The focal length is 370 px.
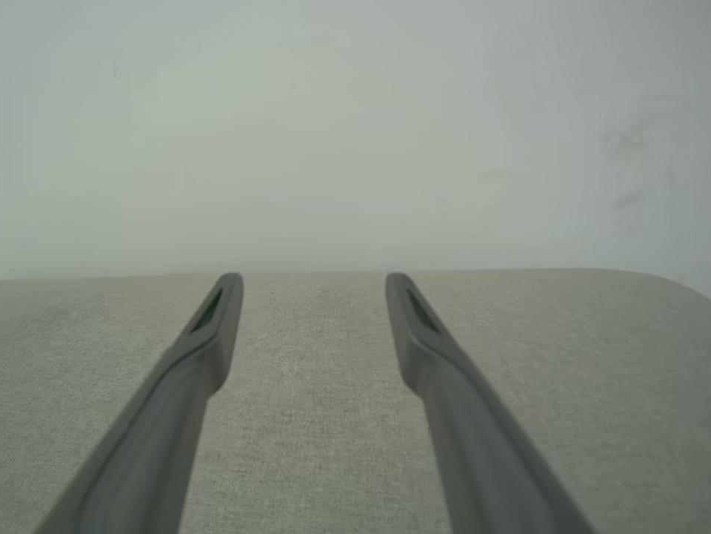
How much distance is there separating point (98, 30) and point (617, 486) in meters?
0.720

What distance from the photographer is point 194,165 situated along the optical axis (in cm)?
54.6

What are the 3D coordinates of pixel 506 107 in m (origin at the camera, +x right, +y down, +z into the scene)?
(0.204, -0.217, 0.518)

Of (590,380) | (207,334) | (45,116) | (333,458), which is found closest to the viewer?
(207,334)

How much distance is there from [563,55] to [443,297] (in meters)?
0.367

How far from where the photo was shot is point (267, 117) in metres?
0.515

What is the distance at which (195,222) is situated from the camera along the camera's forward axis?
1.931ft

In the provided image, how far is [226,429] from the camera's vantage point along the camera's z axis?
233 millimetres

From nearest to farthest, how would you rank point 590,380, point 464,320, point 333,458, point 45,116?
point 333,458 → point 590,380 → point 464,320 → point 45,116

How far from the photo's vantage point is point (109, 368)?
28.2cm

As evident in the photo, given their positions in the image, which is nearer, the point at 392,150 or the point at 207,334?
the point at 207,334

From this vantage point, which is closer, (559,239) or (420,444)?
(420,444)

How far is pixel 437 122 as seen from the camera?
0.525m

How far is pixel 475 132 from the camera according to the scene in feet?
1.746

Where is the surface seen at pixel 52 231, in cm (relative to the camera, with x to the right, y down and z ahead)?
(-55.4, -6.6, 59.8)

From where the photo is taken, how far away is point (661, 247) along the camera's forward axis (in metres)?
0.613

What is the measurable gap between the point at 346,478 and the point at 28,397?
257 mm

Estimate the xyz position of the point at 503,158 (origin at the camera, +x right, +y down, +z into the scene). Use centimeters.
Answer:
(21.0, -15.6, 54.8)

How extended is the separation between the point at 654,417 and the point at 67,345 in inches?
18.40

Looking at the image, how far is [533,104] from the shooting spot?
516 mm

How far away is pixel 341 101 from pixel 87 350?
434 mm

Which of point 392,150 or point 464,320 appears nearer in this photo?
point 464,320
